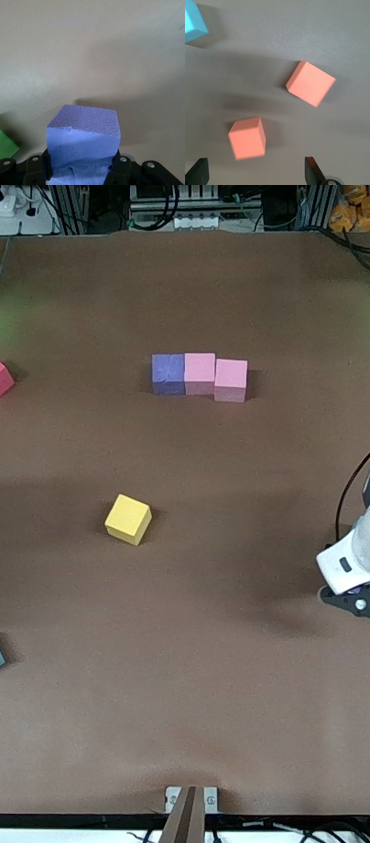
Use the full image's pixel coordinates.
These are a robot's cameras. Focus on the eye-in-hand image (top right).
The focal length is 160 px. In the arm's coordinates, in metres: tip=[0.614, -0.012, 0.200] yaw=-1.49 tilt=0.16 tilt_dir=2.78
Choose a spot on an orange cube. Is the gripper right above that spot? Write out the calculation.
Orange cube: at (247, 138)
Where the gripper would land: (267, 103)
Gap right in the picture ~ -0.037 m
Gap up in the picture ~ -0.052 m
Picture right, in the arm's axes = (cos(yaw), sin(yaw)) = (cos(-1.49), sin(-1.49)) = (0.081, -0.997)
Picture up, in the arm's axes = (-sin(yaw), cos(yaw)) = (0.997, 0.081)
Move = gap right * picture right + gap up * picture up = -0.037 * (0.081, -0.997) + (-0.052) * (0.997, 0.081) = (-0.055, 0.033) m
New position = tip + move = (0.614, -0.012) + (-0.055, 0.033) = (0.559, 0.021) m
Distance to move = sqrt((-0.055)**2 + 0.033**2) = 0.064 m
Lined up (within 0.02 m)? 0.064 >= 0.02, so no
